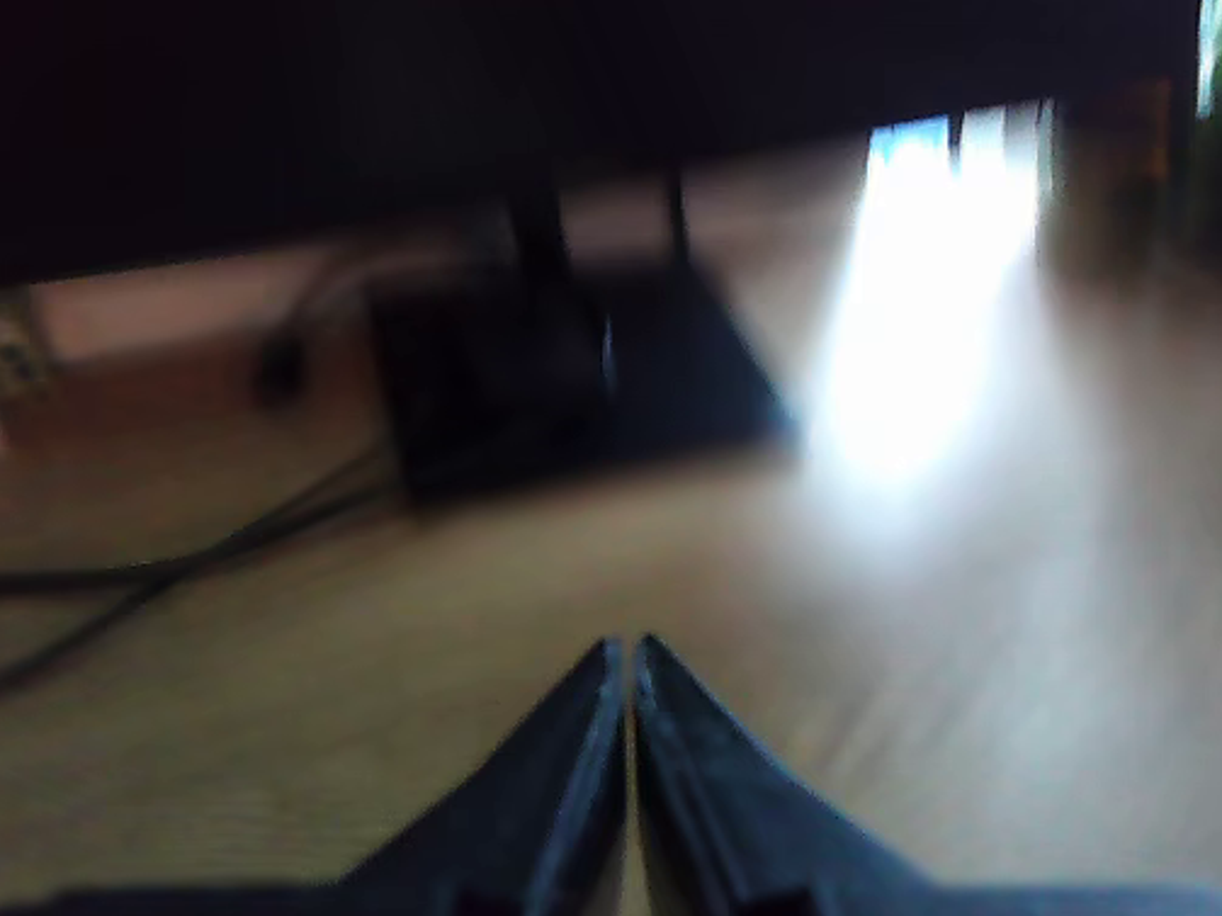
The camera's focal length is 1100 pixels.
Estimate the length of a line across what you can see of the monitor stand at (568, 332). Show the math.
Actual span ≈ 16.4 cm
Endpoints: (380, 365), (723, 306)
Span in the image = √((723 - 380)² + (365 - 306)²) = 348 px
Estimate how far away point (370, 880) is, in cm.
7.8
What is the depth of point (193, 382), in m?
0.52
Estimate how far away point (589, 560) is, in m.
0.42
